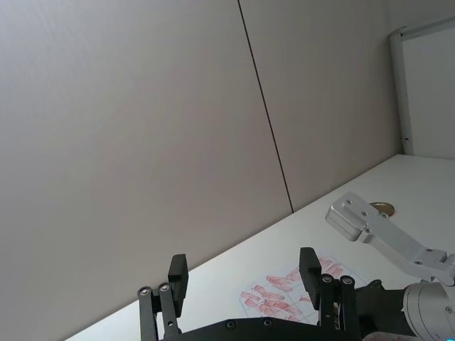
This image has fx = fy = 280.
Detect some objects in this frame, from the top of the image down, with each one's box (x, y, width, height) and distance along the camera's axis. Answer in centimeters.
white framed board: [390, 16, 65, 143], 72.4 cm
brass round dish: [370, 202, 25, 15], 61.5 cm
white paper with red marks: [239, 256, 179, 85], 47.1 cm

